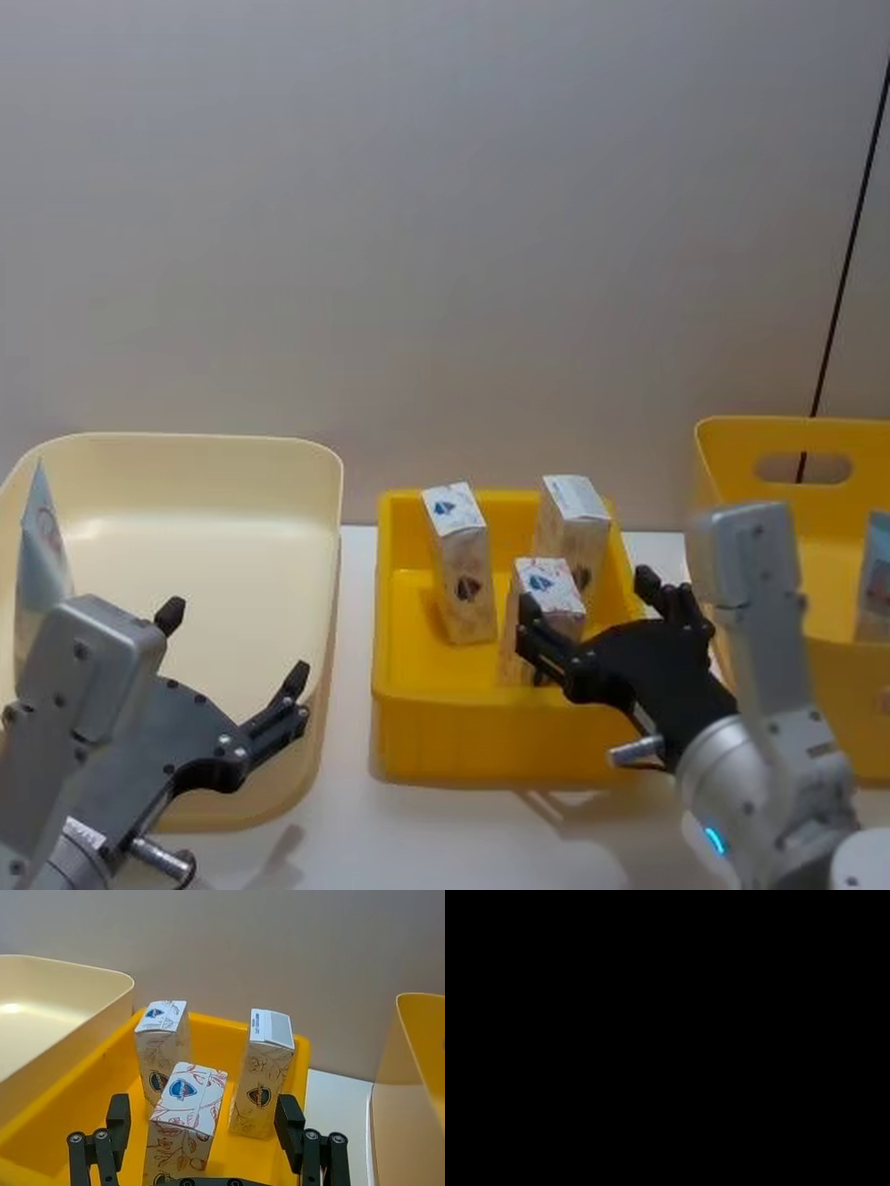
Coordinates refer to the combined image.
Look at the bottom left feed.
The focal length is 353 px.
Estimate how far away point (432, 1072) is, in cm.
36.2
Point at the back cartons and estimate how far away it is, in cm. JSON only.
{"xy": [263, 1072], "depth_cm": 27.8}
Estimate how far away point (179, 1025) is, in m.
0.28
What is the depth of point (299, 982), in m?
0.39
